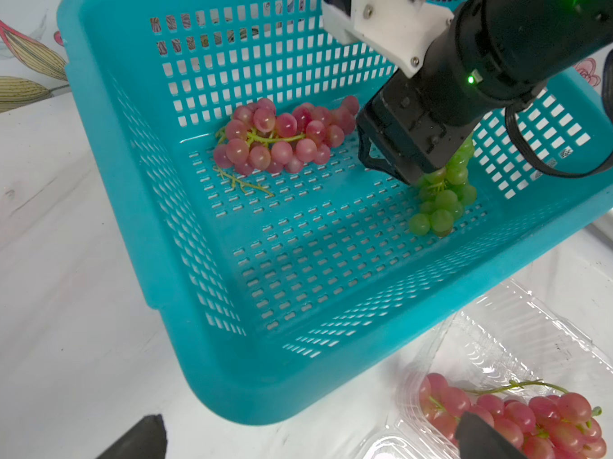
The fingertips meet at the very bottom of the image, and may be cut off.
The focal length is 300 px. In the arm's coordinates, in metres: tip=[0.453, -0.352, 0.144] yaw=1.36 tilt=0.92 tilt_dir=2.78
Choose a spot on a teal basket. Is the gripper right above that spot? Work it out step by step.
Teal basket: pixel (291, 285)
Where the gripper would land: (278, 422)
Gap right in the picture ≈ 0.007 m
Gap up in the picture ≈ 0.093 m
Picture right, in the arm's axes = (cos(yaw), sin(yaw)) = (cos(1.36), sin(1.36)) = (0.209, 0.978)
Picture up, in the arm's axes = (-sin(yaw), cos(yaw)) = (-0.978, 0.209)
Move = gap right × picture right + gap up × picture up = 0.007 × (0.209, 0.978) + 0.093 × (-0.978, 0.209) = (-0.089, 0.026) m
Goal = tip + move = (0.453, -0.352) + (-0.089, 0.026) = (0.364, -0.326) m
Distance to move = √((-0.089)² + 0.026²) = 0.093 m
Lined up (within 0.02 m)? 0.093 ≥ 0.02, so no
